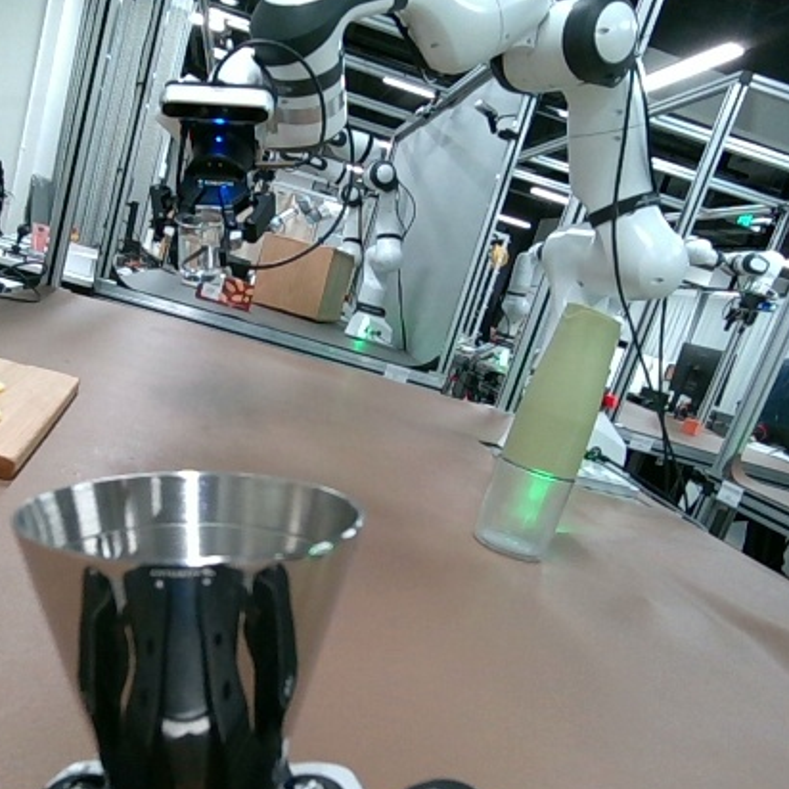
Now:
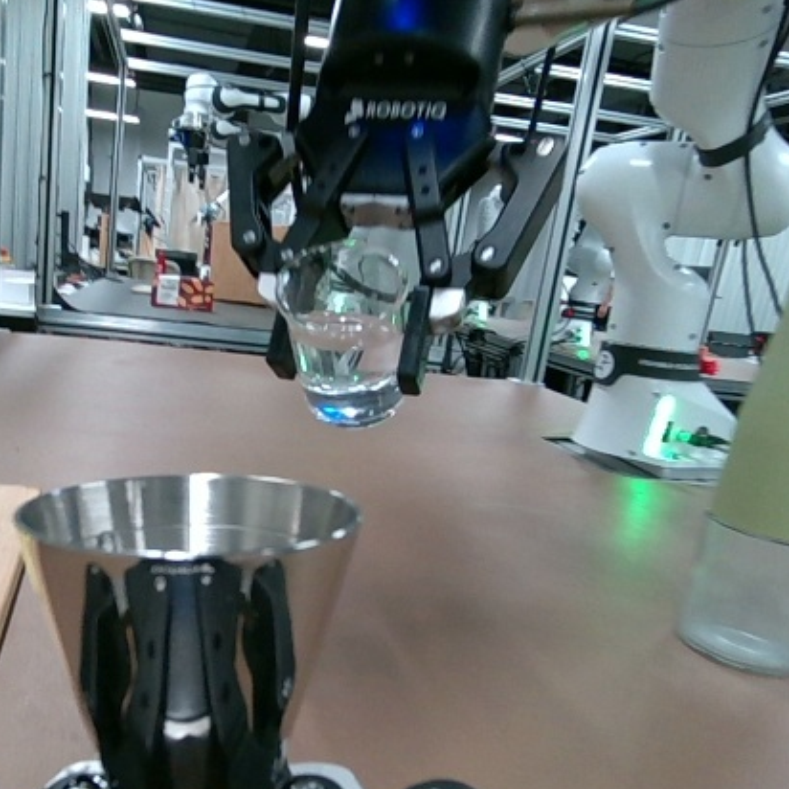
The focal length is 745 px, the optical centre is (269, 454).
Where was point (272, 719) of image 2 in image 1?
on the gripper
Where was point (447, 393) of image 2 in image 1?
[422, 402]
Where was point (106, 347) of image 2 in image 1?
[148, 316]
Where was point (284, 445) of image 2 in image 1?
[263, 400]
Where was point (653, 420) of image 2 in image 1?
hidden
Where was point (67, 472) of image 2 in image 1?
[99, 379]
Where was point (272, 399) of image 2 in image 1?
[270, 375]
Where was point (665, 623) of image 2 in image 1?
[470, 528]
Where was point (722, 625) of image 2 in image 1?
[494, 523]
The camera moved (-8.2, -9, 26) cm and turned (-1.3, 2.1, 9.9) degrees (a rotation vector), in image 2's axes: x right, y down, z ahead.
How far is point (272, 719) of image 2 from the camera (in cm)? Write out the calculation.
Match in image 1: it moves with the camera, so can't triangulate
Depth by eye ~ 9.9 cm
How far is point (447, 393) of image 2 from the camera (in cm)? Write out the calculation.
Match in image 1: (422, 402)
Lens distortion: small
Without the rotation = (422, 402) rotated by (1.3, -2.1, -9.9) degrees = (382, 362)
Parallax in x = 382 - 447 = -65 px
Pixels from centre = 382 - 269 = 113 px
Depth = (focal length * move right - pixels from centre * move ahead) / parallax = (745 * (-8.2) - 113 * 26) / (-65) = (-6109 - 2938) / (-65) = -9047 / (-65) = 139.2 cm
